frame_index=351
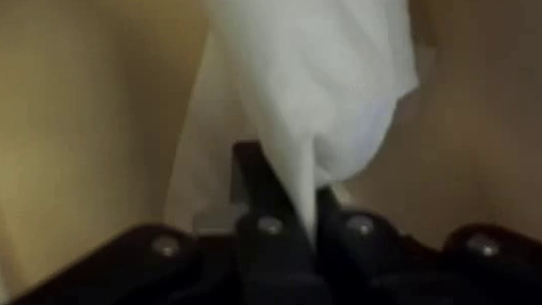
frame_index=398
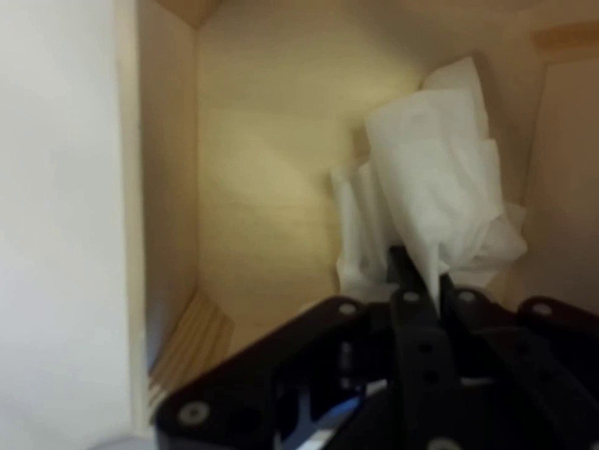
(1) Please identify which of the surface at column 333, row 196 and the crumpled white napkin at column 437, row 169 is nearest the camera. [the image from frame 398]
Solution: the crumpled white napkin at column 437, row 169
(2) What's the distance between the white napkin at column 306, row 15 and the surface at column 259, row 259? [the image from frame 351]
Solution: approximately 5.0 centimetres
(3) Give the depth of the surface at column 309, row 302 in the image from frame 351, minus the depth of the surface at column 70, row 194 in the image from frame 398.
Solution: -7.2 centimetres
